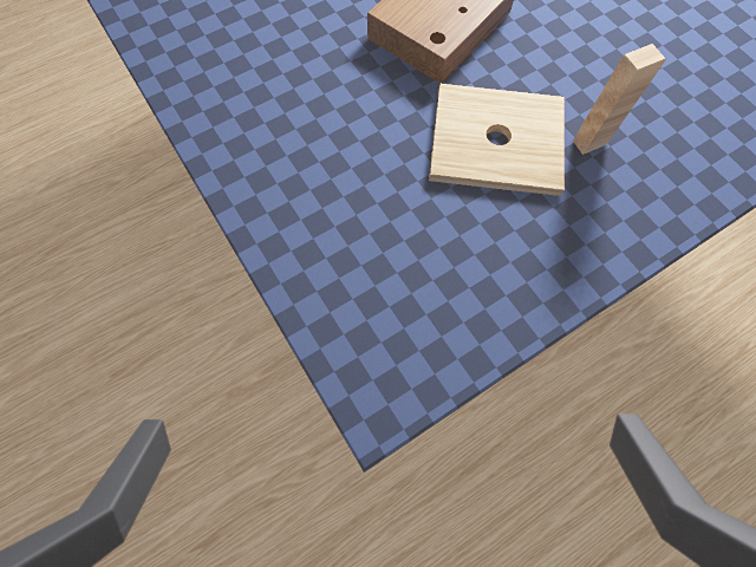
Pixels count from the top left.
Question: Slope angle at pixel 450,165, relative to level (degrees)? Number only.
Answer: 0

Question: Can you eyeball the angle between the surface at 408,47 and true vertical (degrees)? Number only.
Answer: 0

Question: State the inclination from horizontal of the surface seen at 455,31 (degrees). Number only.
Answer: 0

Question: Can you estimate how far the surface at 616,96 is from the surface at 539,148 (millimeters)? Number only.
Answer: 72

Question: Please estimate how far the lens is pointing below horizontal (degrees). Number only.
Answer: 69

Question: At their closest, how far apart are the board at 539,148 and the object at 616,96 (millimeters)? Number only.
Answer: 11

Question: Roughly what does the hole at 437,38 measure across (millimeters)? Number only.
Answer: 14

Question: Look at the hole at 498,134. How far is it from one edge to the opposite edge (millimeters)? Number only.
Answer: 22

